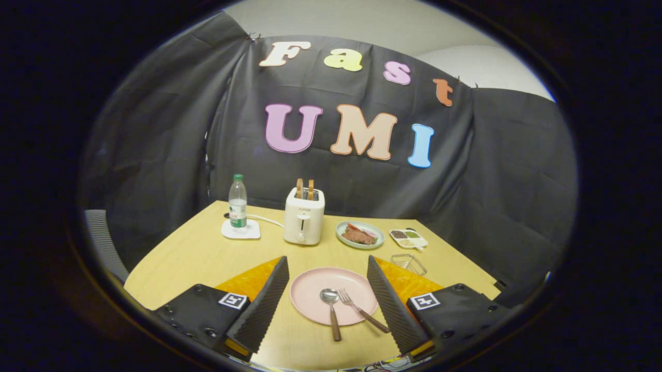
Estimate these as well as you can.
- nearer of the white toaster and the fork: The fork.
- range to the small dish at (339, 228): 67.6 centimeters.
- the white toaster_width: 11.8 centimeters.
